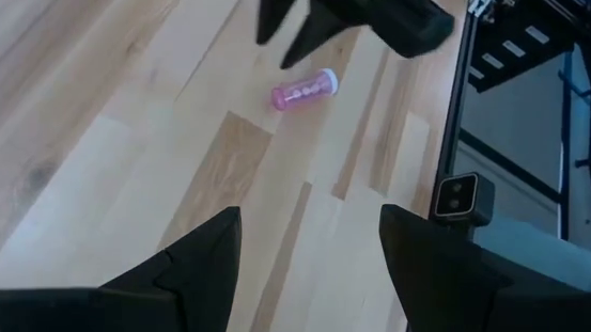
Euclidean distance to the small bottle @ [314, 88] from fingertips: 0.254 meters
